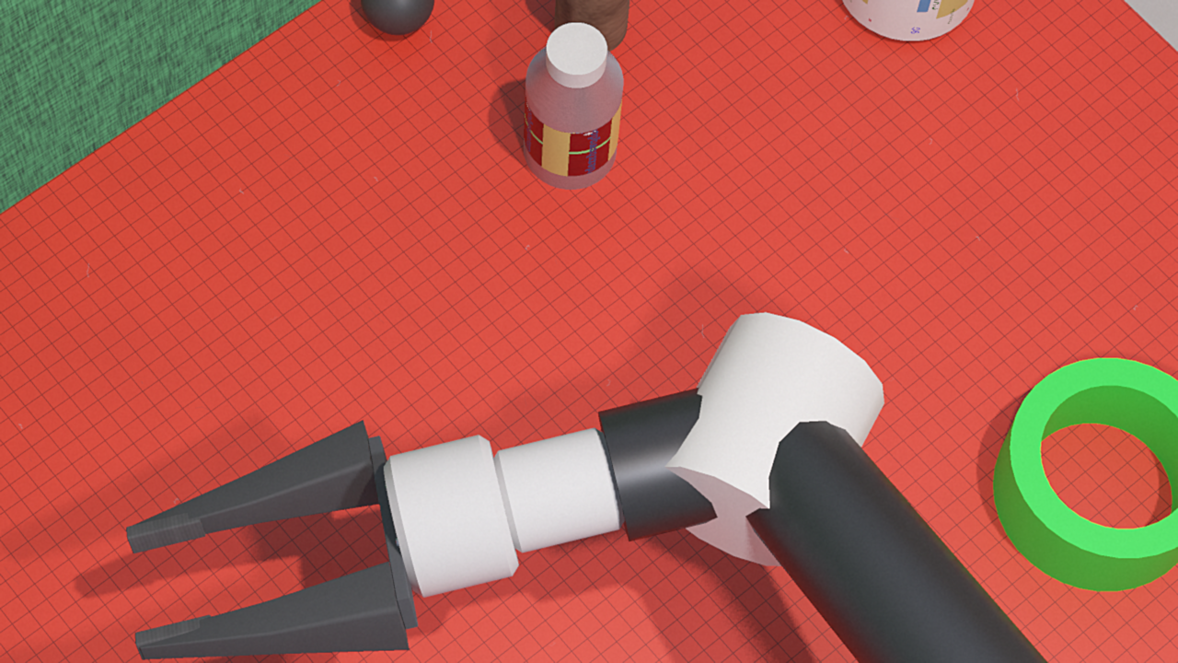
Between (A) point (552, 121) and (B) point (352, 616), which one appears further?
(A) point (552, 121)

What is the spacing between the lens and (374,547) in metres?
1.325

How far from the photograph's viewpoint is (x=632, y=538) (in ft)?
3.885

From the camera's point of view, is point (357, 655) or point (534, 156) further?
point (534, 156)

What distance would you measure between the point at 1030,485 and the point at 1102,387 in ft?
0.220

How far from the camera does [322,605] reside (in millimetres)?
1152

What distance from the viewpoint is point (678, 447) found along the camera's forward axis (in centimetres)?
116.7

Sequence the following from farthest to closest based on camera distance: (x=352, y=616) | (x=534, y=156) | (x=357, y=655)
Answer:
1. (x=534, y=156)
2. (x=357, y=655)
3. (x=352, y=616)

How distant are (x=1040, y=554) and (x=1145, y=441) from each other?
3.61 inches

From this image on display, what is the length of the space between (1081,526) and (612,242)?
0.287 m

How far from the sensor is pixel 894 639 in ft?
3.549

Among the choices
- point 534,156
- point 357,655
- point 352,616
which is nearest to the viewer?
point 352,616

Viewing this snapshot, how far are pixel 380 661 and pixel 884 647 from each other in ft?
1.015

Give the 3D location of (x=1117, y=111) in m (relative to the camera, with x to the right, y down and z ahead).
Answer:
(0.285, -0.118, 1.447)

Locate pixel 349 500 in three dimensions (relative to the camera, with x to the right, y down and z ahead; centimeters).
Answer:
(-10.9, 7.7, 121.7)

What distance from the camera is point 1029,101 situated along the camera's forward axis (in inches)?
57.00

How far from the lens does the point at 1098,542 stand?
1289 millimetres

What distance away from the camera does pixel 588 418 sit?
1.359 m

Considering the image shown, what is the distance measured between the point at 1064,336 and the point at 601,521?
329 mm

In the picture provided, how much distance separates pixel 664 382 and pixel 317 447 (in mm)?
223

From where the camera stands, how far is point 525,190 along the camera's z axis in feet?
4.635

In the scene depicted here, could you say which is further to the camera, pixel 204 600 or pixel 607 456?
pixel 204 600

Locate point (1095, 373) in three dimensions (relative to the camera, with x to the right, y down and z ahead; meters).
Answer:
(0.250, 0.021, 1.328)
